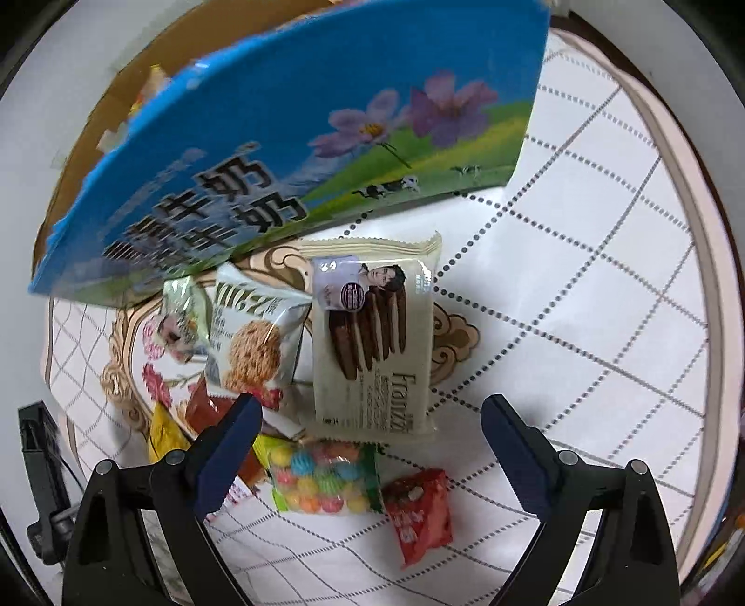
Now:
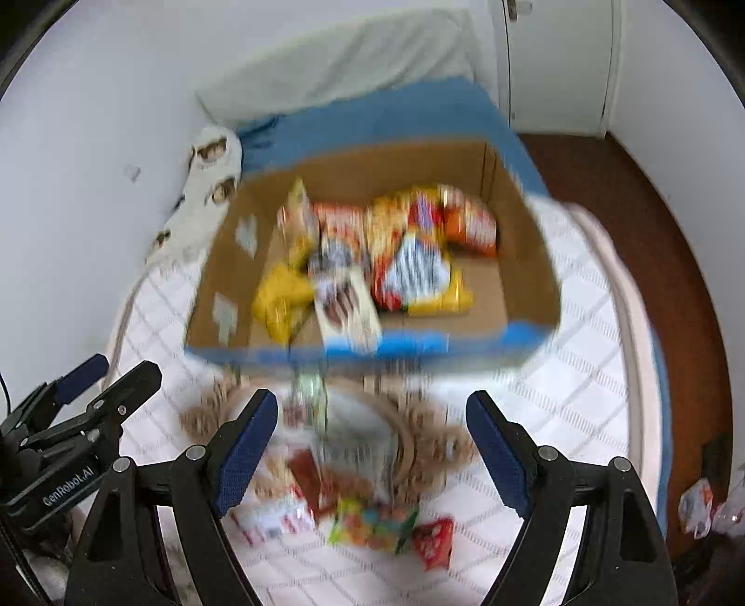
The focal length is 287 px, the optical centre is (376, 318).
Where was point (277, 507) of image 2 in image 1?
hidden
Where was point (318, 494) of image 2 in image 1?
hidden
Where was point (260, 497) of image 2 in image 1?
hidden
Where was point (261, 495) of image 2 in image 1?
hidden
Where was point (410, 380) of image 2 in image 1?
[319, 236]
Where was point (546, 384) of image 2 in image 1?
[563, 206]
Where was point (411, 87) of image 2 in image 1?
out of view
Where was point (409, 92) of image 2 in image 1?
out of view
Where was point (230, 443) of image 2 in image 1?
on the gripper
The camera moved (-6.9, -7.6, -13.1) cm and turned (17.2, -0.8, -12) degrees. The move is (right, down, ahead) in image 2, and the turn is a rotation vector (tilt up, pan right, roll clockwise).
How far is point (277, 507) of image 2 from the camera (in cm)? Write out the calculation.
Same point in image 1: hidden, so can't triangulate
Estimated depth ~ 30.4 cm
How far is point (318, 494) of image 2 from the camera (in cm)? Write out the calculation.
Same point in image 1: hidden, so can't triangulate
Estimated depth ~ 29.8 cm
